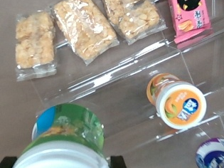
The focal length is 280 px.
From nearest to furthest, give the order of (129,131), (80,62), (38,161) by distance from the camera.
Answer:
(38,161) < (80,62) < (129,131)

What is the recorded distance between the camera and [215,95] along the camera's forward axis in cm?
50.8

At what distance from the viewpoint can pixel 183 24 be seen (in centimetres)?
41.6

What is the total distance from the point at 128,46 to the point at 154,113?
131mm

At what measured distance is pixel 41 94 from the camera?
0.486m

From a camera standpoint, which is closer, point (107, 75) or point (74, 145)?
point (74, 145)

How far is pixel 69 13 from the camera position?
1.436 feet

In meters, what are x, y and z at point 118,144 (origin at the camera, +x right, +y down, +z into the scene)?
(0.011, 0.112, 0.516)

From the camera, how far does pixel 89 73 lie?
0.483 m

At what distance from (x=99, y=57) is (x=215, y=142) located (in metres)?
0.227

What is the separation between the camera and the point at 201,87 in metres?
0.504

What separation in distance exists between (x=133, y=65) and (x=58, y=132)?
345mm

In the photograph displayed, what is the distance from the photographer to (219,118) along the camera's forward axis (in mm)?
517

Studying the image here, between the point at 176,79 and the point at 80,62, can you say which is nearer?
the point at 176,79

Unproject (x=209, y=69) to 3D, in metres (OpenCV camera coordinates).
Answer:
(0.169, -0.026, 0.499)

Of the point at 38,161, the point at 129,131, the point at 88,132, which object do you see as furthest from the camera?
the point at 129,131

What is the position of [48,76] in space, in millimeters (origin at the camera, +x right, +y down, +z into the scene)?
(-113, -13, 480)

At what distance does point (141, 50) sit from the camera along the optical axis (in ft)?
1.575

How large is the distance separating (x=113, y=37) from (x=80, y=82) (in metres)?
0.111

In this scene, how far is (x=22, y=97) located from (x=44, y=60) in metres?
0.108

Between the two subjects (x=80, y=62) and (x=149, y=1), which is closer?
(x=149, y=1)

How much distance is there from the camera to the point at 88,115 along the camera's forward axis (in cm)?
19.3

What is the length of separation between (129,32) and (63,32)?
10.9cm
